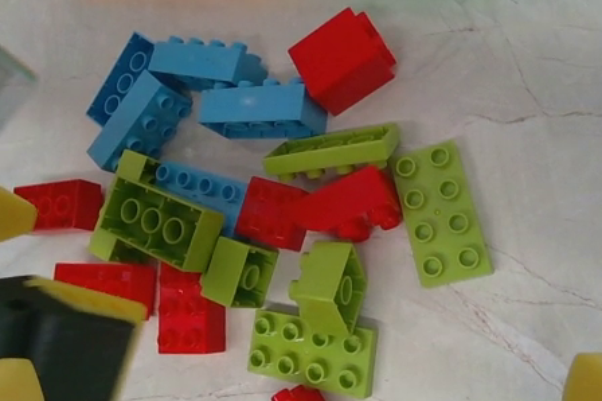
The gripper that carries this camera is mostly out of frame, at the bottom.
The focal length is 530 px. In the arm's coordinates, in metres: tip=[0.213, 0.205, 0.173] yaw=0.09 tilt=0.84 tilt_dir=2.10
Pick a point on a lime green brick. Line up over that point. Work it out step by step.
Lime green brick: pixel (449, 249)
Spot straight below the gripper: (456, 354)
Offset right in the image ≈ 0.003 m
Offset up in the image ≈ 0.045 m
Image right, in the arm's axes = (cos(yaw), sin(yaw)) = (cos(0.09), sin(0.09)) = (0.996, 0.090)
Image up, in the arm's axes = (-sin(yaw), cos(yaw)) = (-0.090, 0.996)
Move = offset right * image right + offset up * image up = 0.003 * (0.996, 0.090) + 0.045 * (-0.090, 0.996) = (-0.001, 0.045) m
Target = tip + move = (0.213, 0.205) + (-0.001, 0.045) = (0.212, 0.250) m
Distance to move = sqrt((-0.001)^2 + 0.045^2) = 0.045 m
Lined up already (within 0.02 m)? 0.045 >= 0.02, so no
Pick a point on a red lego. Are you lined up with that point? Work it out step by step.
Red lego: pixel (344, 61)
Spot straight below the gripper: (456, 354)
Offset right in the image ≈ -0.035 m
Offset up in the image ≈ 0.137 m
Image right, in the arm's axes = (cos(yaw), sin(yaw)) = (cos(0.09), sin(0.09)) = (0.996, 0.090)
Image up, in the arm's axes = (-sin(yaw), cos(yaw)) = (-0.090, 0.996)
Move = offset right * image right + offset up * image up = -0.035 * (0.996, 0.090) + 0.137 * (-0.090, 0.996) = (-0.047, 0.133) m
Target = tip + move = (0.213, 0.205) + (-0.047, 0.133) = (0.166, 0.338) m
Distance to move = sqrt((-0.047)^2 + 0.133^2) = 0.141 m
Lined up (within 0.02 m)? 0.141 >= 0.02, so no
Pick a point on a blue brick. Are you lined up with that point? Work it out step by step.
Blue brick: pixel (144, 121)
Spot straight below the gripper: (456, 354)
Offset right in the image ≈ -0.163 m
Offset up in the image ≈ 0.130 m
Image right, in the arm's axes = (cos(yaw), sin(yaw)) = (cos(0.09), sin(0.09)) = (0.996, 0.090)
Image up, in the arm's axes = (-sin(yaw), cos(yaw)) = (-0.090, 0.996)
Move = offset right * image right + offset up * image up = -0.163 * (0.996, 0.090) + 0.130 * (-0.090, 0.996) = (-0.174, 0.115) m
Target = tip + move = (0.213, 0.205) + (-0.174, 0.115) = (0.039, 0.320) m
Distance to move = sqrt((-0.174)^2 + 0.115^2) = 0.209 m
Lined up (within 0.02 m)? 0.209 >= 0.02, so no
